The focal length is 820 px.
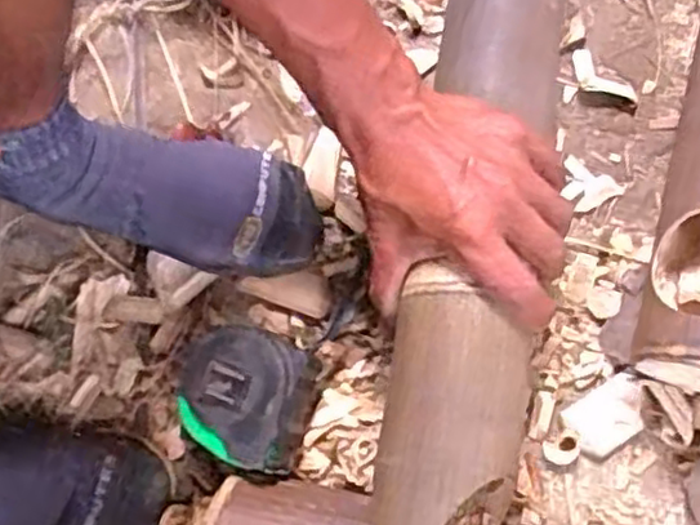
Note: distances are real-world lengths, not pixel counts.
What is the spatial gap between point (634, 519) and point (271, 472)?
0.225 meters

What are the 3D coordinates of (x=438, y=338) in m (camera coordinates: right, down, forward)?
(0.050, 0.041, 0.451)

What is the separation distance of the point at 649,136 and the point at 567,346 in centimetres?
16.4

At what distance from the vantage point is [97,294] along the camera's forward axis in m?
0.596

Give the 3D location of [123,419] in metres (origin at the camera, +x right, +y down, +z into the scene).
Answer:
(-0.144, 0.101, 0.579)

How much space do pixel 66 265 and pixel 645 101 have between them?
42.6 cm

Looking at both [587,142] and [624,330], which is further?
[587,142]

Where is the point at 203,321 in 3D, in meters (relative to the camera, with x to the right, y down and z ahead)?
(-0.096, 0.039, 0.585)

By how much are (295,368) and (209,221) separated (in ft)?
0.391

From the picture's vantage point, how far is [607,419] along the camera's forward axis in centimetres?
50.8

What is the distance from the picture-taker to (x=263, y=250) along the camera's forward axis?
0.561m

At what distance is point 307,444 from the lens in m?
0.545

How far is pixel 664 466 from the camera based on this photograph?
1.653 feet

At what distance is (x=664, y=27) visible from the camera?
0.573 meters

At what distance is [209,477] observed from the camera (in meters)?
0.558

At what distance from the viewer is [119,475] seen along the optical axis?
1.806 ft

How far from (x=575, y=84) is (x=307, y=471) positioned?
32.3cm

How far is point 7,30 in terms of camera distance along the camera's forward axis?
13.81 inches

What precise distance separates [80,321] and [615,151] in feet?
1.261
